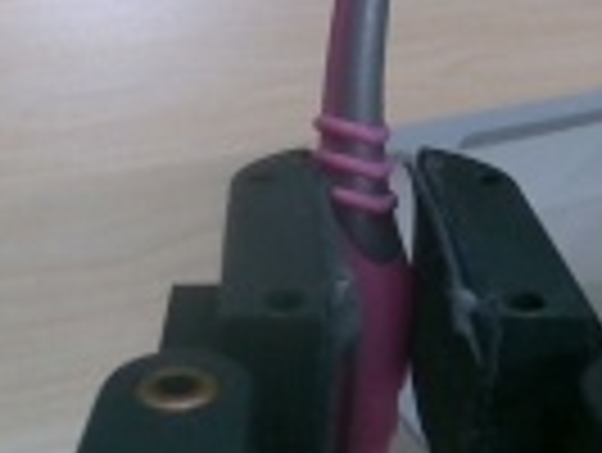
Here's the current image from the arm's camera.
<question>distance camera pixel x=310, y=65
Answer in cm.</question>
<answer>About 37.4 cm from the camera.</answer>
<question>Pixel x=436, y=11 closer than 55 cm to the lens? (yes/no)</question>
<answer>yes</answer>
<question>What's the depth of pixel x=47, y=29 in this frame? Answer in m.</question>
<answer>Roughly 0.347 m from the viewpoint.</answer>
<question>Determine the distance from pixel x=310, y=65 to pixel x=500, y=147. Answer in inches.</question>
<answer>It comes to 6.5 in.</answer>
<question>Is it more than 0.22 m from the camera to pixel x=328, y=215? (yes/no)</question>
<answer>no</answer>
